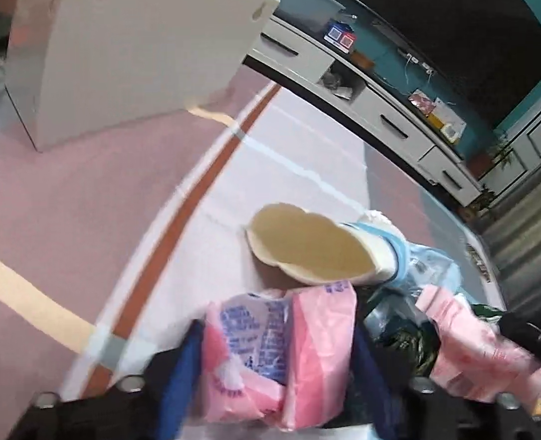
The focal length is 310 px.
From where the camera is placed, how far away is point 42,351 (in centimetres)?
8.9

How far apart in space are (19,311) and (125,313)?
0.166ft

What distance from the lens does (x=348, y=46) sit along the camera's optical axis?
60.29 inches

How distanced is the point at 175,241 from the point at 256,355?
0.087 m

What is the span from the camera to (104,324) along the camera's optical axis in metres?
0.112

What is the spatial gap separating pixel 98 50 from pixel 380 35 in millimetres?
1990

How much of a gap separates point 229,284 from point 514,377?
0.180m

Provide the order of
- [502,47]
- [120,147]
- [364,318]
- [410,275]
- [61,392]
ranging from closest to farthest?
[61,392]
[364,318]
[120,147]
[410,275]
[502,47]

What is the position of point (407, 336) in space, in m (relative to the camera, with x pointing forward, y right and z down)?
(0.133, 0.068, 0.056)

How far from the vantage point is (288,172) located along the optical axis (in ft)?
0.878

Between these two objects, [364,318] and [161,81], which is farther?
[161,81]

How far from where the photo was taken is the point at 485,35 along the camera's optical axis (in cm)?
139.2

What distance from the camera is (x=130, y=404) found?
62mm

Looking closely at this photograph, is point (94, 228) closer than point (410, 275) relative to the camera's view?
Yes

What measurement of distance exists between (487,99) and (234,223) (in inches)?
93.07

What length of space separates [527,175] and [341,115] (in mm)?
1870

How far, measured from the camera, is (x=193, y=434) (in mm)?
101

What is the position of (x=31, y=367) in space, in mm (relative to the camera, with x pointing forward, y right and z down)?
(82, -95, 54)

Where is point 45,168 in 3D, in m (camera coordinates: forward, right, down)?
(0.140, -0.128, -0.033)

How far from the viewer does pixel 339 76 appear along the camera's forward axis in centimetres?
162.8

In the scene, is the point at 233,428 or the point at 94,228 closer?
the point at 233,428

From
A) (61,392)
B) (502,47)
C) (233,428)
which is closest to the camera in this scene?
(61,392)

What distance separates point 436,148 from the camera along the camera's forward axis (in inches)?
70.17
